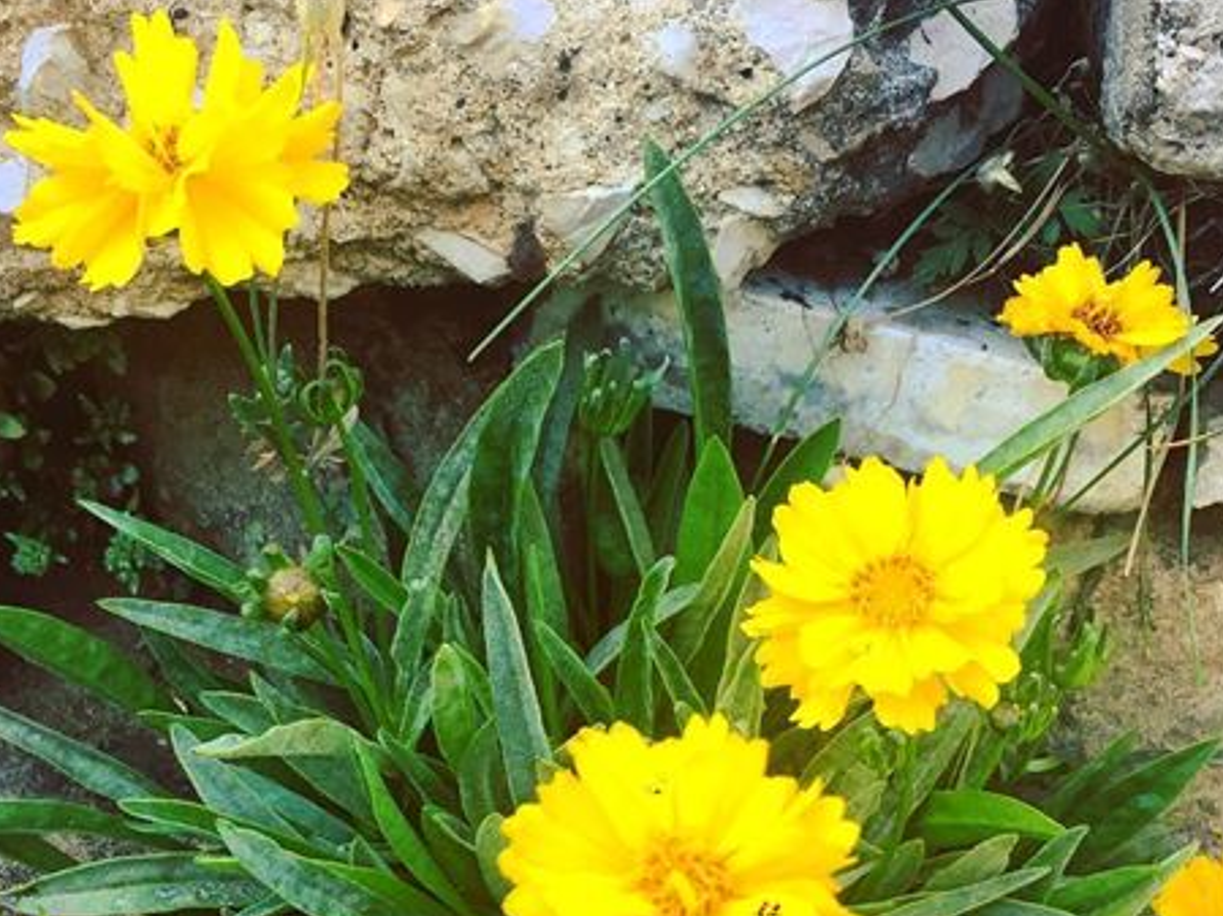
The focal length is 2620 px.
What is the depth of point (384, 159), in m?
0.500
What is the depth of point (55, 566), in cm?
56.4
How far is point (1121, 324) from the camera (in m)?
0.468
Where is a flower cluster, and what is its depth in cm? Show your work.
Pixel: (180, 164)
Opposite edges: (20, 207), (335, 126)
Span in the image = sqrt((335 - 20)^2 + (207 - 126)^2) = 325 px
Physical span: about 5.2 cm
Depth = focal length * physical span / span in the image = 2620 * 5.2 / 325 = 41.9 cm
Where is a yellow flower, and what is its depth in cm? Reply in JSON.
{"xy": [686, 895], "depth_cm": 38.7}
